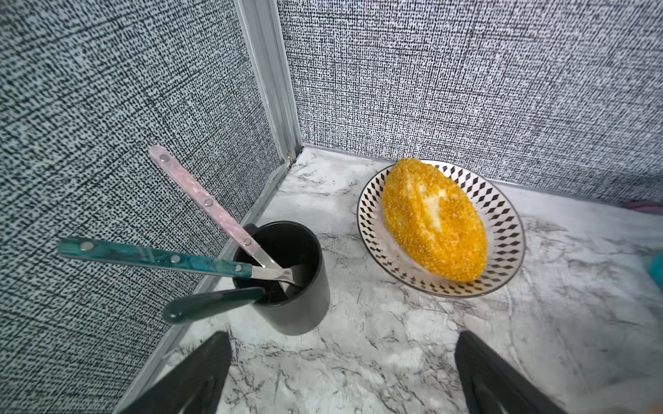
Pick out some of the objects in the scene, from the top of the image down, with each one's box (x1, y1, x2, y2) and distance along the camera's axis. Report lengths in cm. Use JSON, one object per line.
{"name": "yellow bread", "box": [383, 159, 487, 282], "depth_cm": 25.5}
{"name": "patterned plate", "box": [357, 160, 525, 298], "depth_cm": 29.5}
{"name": "black cup", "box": [233, 221, 330, 335], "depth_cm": 24.3}

